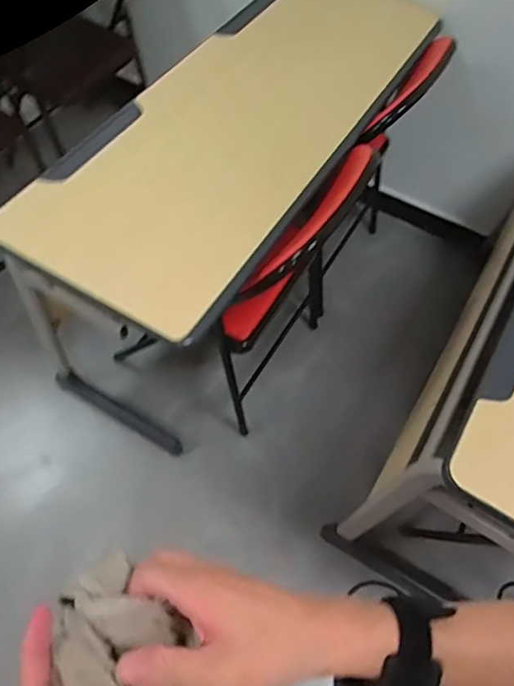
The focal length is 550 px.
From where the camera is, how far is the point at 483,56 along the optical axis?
5.456 ft

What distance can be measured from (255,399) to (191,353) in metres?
0.259

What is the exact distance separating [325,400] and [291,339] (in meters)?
0.223

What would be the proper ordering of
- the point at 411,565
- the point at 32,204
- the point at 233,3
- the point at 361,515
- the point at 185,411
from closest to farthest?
the point at 32,204 → the point at 361,515 → the point at 411,565 → the point at 185,411 → the point at 233,3

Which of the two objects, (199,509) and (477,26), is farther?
(477,26)

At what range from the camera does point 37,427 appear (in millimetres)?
1535

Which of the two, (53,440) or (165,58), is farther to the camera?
(165,58)

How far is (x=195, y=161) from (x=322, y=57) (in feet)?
1.711

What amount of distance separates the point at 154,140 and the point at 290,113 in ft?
1.450

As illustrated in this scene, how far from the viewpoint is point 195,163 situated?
132.1 cm

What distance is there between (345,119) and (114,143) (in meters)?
0.688

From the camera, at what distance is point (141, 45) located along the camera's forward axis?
2.033 meters

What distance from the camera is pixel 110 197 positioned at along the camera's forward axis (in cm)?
116.2

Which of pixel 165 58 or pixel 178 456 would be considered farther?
pixel 165 58

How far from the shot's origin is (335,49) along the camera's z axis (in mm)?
1505

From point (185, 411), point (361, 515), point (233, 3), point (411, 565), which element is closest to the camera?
point (361, 515)

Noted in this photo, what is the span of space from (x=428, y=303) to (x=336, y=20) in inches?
34.51

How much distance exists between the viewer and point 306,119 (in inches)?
58.34

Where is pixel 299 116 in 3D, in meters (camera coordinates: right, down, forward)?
(0.115, -0.613, 1.477)

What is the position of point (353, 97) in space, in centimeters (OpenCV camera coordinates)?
(28.0, -70.9, 157.4)

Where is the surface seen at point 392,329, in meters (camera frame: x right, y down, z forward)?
(0.441, -0.045, 1.779)

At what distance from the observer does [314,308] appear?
1.771 meters

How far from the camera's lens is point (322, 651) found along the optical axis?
338 millimetres
